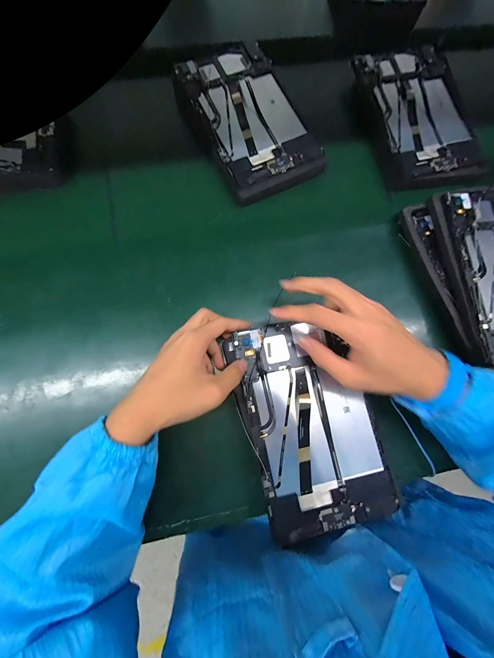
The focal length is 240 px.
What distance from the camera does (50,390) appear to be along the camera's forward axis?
0.302 metres

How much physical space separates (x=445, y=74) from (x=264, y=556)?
0.746m

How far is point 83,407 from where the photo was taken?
1.000ft

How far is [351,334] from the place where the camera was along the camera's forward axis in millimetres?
238

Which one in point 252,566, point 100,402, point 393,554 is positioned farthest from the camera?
point 100,402

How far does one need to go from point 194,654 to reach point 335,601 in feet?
0.347

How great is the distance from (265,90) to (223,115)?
3.34 inches

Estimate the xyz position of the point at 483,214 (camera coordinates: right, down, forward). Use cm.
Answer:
(32.6, -15.8, 33.3)

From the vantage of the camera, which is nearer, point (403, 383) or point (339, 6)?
point (403, 383)

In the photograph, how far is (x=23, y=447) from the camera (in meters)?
0.280

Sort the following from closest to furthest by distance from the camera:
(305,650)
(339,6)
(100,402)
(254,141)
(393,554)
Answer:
1. (305,650)
2. (393,554)
3. (100,402)
4. (254,141)
5. (339,6)

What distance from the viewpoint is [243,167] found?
0.358m

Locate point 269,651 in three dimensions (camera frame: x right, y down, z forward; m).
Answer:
(0.015, 0.213, 0.160)

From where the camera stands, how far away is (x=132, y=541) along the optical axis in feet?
0.828

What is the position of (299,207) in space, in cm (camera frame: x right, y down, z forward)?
(7.9, -18.5, 36.7)

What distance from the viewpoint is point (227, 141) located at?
36.6 cm

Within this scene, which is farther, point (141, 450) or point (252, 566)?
point (252, 566)

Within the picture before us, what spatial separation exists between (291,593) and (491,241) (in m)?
0.467

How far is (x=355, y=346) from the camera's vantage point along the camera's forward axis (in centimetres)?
23.9

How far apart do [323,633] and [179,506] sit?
198 millimetres

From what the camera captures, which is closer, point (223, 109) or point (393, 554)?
point (393, 554)

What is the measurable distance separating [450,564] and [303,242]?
0.374 m

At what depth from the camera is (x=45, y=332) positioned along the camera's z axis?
32.2 cm
